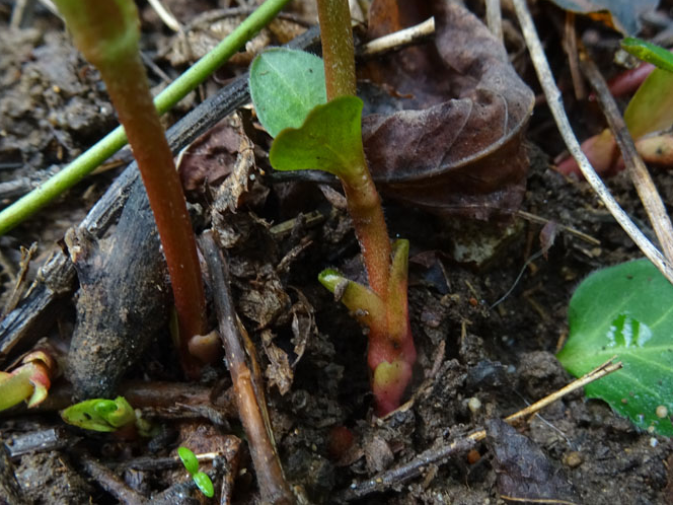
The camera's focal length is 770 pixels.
the dark bark piece seen at column 116, row 299 real width ... 1.2 centimetres
the twig seen at column 461, row 442 actual length ... 3.9 centimetres
the dark bark piece seen at column 116, row 299 real-world length ... 2.8 centimetres
the thin pale stick seen at column 566, row 389 end-to-end length ... 1.7 centimetres
